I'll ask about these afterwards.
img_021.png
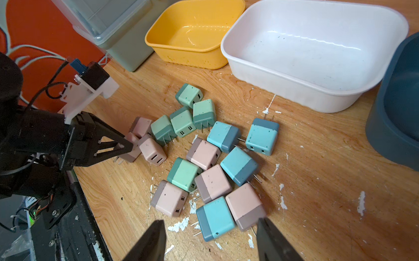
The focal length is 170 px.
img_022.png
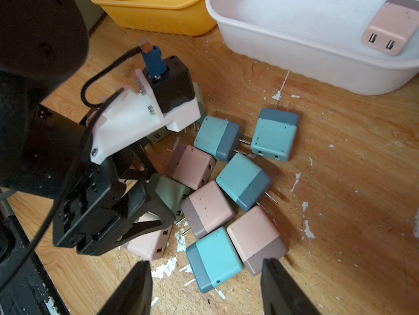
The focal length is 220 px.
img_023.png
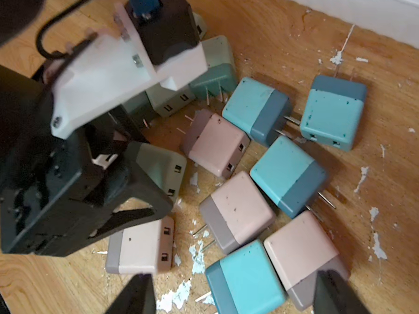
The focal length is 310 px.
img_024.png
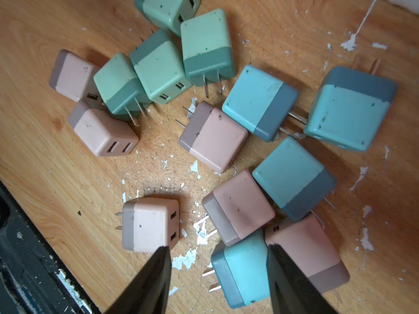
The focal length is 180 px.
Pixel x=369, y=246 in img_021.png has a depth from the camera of 0.18 metres.
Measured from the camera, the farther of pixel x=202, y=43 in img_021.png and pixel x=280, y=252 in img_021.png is pixel x=202, y=43 in img_021.png.
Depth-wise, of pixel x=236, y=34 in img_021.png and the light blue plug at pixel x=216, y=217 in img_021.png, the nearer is the light blue plug at pixel x=216, y=217 in img_021.png.
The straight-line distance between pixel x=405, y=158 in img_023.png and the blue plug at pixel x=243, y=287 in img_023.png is 0.15 metres.
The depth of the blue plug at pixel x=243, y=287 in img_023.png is 0.22 metres.
